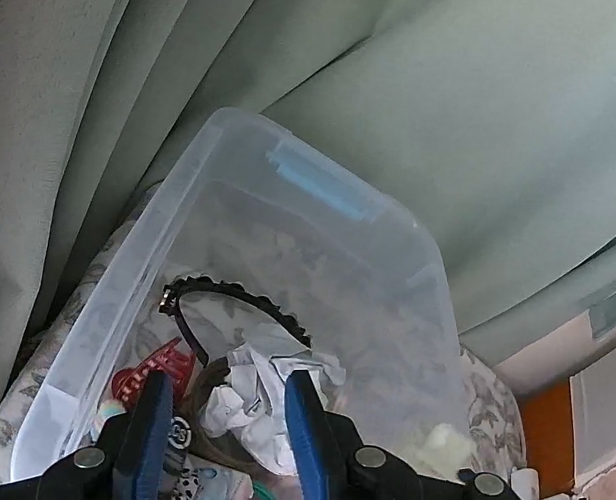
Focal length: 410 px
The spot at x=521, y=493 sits 44.6 centimeters from the camera.
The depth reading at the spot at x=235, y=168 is 32.4 centimeters.
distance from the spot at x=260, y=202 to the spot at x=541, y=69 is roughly 29.1 centimeters
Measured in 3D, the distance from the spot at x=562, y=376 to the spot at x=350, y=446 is 66.6 centimeters.
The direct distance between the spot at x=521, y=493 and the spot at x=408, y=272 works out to 40.9 centimeters.
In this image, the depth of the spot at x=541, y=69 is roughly 29.7 centimeters.
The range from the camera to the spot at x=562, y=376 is 56.6 centimeters.
